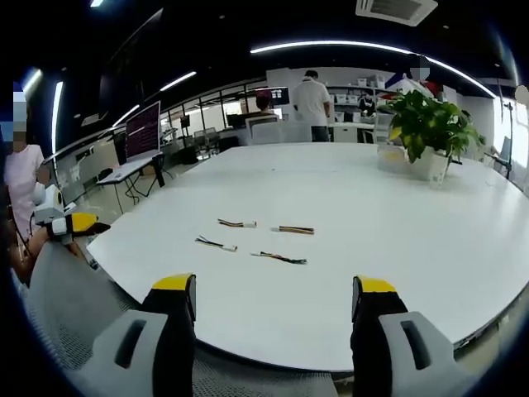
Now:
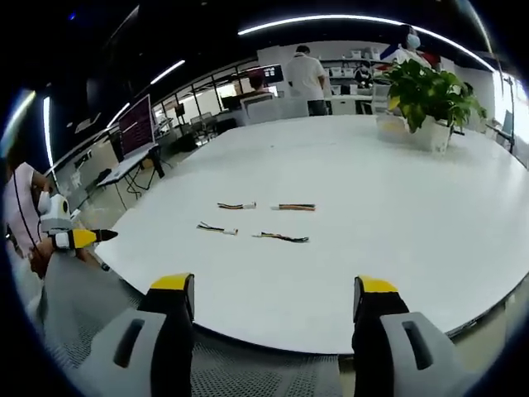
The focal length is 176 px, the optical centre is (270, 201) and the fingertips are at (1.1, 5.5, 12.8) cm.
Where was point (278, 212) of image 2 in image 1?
[278, 234]
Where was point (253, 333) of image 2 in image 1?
[248, 348]
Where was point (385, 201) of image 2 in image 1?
[381, 228]
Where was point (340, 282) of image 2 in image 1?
[336, 304]
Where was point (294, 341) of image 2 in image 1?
[289, 356]
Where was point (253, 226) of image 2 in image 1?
[252, 244]
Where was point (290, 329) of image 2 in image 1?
[285, 345]
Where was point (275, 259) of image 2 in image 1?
[273, 278]
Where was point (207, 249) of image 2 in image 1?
[205, 263]
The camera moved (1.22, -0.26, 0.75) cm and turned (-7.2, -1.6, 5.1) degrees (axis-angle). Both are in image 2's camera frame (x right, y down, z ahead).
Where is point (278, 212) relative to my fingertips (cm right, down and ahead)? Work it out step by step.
In image 1: (278, 234)
Lens distortion: small
With the camera's turn undone = (278, 234) rotated by (7.2, 1.6, -5.1) degrees = (285, 211)
Shift in x = 285 - 278 = 7 px, too small to triangulate
Depth ≈ 31.8 cm
Right of the camera ≈ 1.6 cm
Down from the camera ≈ 2.0 cm
Offset = (right, down, depth) - fingertips = (1.6, 2.0, 31.8) - (1.1, 5.5, 12.8) = (0.5, -3.5, 19.0) cm
Would closing now pinch that exact spot? no
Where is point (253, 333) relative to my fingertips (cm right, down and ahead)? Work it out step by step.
In image 1: (248, 348)
Lens distortion: too large to triangulate
Depth ≈ 15.5 cm
Right of the camera ≈ -1.9 cm
Down from the camera ≈ 14.8 cm
Offset = (right, down, depth) - fingertips = (-1.9, 14.8, 15.5) - (1.1, 5.5, 12.8) = (-3.0, 9.3, 2.7) cm
Would closing now pinch that exact spot? no
